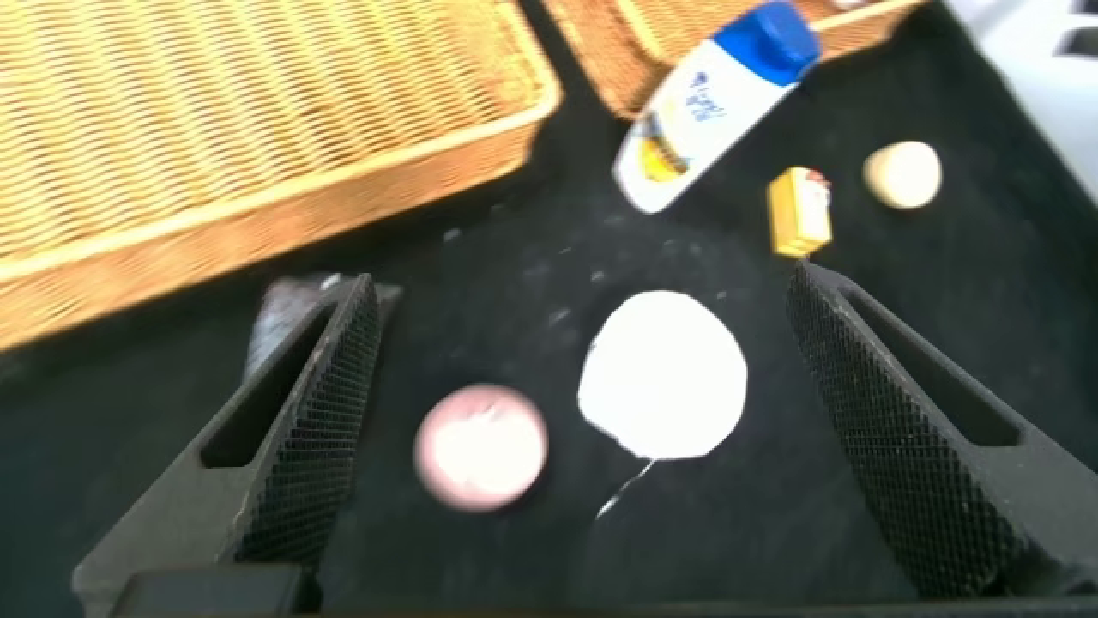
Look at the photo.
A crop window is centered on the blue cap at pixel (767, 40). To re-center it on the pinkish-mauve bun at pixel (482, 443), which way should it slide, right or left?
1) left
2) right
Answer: 1
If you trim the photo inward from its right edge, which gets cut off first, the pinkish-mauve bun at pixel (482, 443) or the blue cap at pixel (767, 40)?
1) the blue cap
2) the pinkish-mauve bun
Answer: 1
